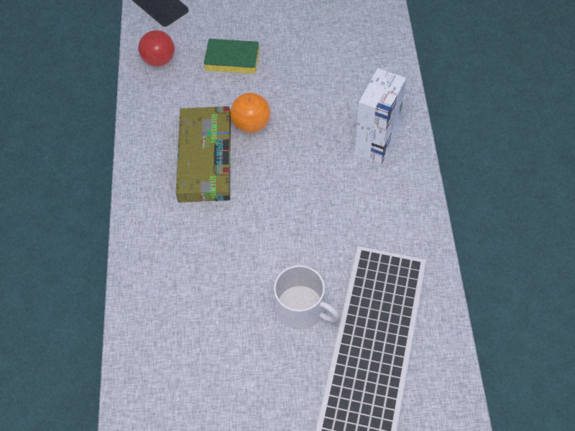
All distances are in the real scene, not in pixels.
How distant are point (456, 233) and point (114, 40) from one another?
1.418m

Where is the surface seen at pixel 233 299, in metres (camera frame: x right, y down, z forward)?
(-0.098, 0.153, 1.435)

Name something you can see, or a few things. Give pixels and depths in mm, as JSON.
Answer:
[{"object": "box", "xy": [203, 154], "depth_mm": 1559}, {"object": "mug", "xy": [301, 295], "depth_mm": 1430}]

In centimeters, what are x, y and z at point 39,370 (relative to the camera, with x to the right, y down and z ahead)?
(-70.3, 44.0, 223.1)

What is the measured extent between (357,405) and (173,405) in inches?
12.27

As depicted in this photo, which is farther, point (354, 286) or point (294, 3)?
point (294, 3)

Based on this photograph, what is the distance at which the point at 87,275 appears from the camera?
7.812 ft

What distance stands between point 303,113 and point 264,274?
15.06 inches

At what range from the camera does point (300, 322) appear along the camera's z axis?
137.3 centimetres

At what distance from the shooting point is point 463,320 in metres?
1.402

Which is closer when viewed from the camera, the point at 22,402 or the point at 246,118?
the point at 246,118

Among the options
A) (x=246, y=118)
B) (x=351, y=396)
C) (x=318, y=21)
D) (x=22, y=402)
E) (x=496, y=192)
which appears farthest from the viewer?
(x=496, y=192)

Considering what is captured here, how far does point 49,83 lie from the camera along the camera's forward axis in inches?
109.17

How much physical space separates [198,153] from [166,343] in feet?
1.278

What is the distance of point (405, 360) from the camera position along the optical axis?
135.1cm

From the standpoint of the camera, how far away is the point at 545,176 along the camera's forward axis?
2519 millimetres

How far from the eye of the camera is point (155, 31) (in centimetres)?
168.2

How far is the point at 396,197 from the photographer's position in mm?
1537
